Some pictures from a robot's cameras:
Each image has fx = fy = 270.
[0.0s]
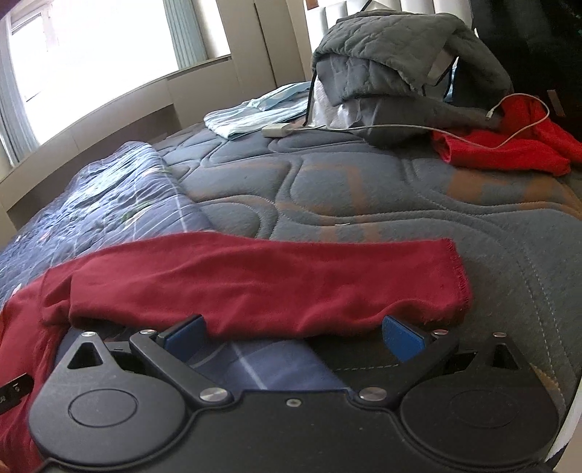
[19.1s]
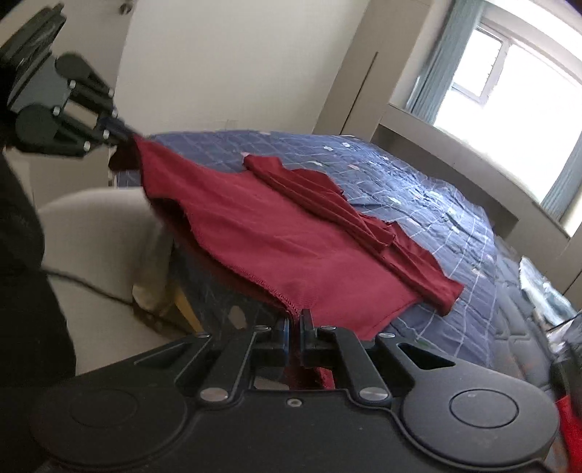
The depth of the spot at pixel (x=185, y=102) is 129.9 centimeters.
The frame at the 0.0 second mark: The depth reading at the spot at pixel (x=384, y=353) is 14.7 centimeters.
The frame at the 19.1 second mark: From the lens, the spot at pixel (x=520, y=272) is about 92.7 centimeters away.
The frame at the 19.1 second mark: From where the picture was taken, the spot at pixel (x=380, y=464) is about 3.5 centimeters away.
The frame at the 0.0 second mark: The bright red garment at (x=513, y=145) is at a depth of 28.2 centimeters.
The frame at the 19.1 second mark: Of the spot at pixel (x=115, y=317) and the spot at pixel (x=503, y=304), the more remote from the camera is the spot at pixel (x=503, y=304).
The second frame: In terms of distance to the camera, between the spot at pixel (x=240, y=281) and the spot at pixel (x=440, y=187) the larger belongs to the spot at pixel (x=440, y=187).
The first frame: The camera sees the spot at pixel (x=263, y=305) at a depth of 16.9 centimeters.
